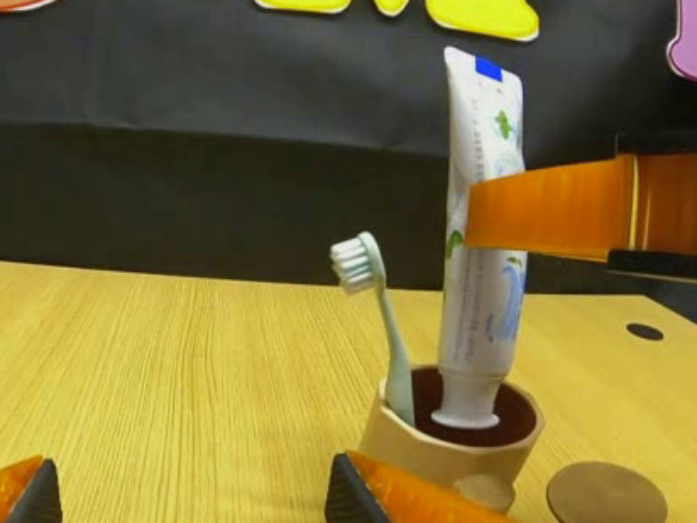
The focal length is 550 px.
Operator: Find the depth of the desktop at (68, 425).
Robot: Depth: 0.273 m.
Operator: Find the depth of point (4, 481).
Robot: Depth: 0.107 m.
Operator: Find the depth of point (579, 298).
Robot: Depth: 0.686 m.
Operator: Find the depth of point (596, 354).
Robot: Depth: 0.509 m.
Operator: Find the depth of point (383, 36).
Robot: Depth: 0.538 m.
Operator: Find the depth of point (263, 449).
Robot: Depth: 0.297 m.
